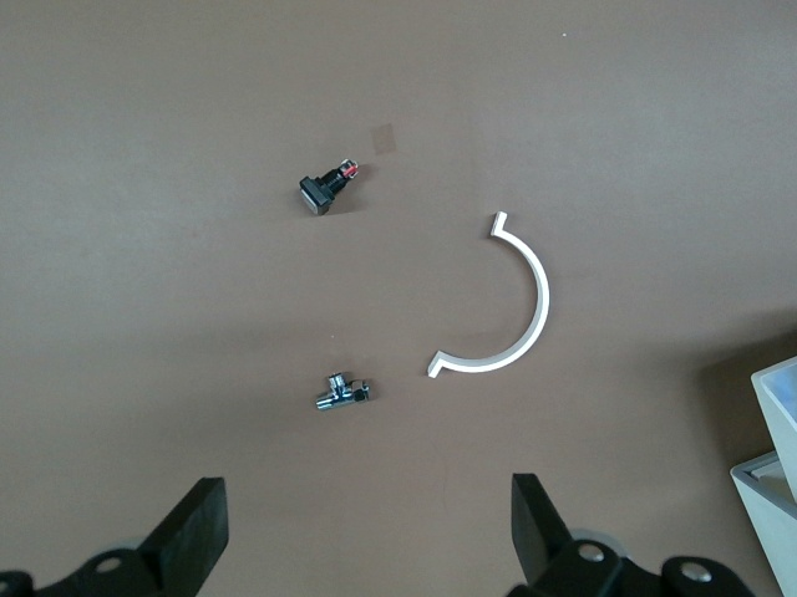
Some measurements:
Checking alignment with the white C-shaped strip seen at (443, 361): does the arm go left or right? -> Going by the photo, right.
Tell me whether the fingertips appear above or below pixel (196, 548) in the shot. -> The fingertips appear above pixel (196, 548) in the shot.
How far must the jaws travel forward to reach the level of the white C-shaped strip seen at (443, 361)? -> 36.9cm along the approach axis.
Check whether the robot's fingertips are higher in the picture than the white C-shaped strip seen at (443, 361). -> No.
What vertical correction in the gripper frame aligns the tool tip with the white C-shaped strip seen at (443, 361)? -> It's 3.4cm down.
